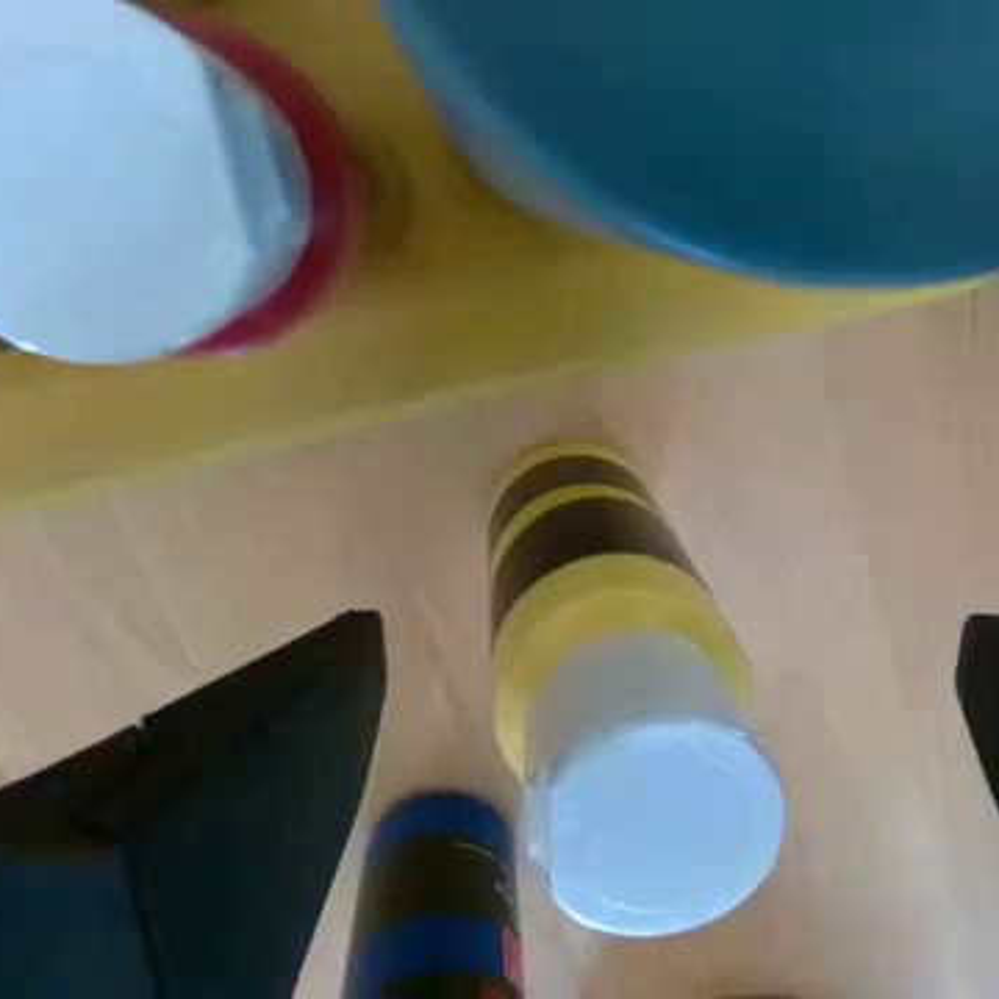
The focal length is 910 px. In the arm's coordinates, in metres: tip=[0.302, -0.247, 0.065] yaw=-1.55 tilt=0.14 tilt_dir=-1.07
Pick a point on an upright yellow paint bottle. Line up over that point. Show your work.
Upright yellow paint bottle: pixel (617, 697)
Where the gripper would land: (685, 647)
Offset right in the picture ~ -0.011 m
Offset up in the picture ~ 0.002 m
Picture right, in the arm's axes = (cos(yaw), sin(yaw)) = (cos(-1.55), sin(-1.55)) = (0.021, -1.000)
Picture up, in the arm's axes = (-sin(yaw), cos(yaw)) = (1.000, 0.021)
Move = offset right * picture right + offset up * picture up = -0.011 * (0.021, -1.000) + 0.002 * (1.000, 0.021) = (0.002, 0.011) m
New position = tip + move = (0.302, -0.247) + (0.002, 0.011) = (0.304, -0.236) m
Distance to move = sqrt(0.002**2 + 0.011**2) = 0.011 m
Lined up before moving (within 0.02 m)? 0.011 < 0.02, so yes
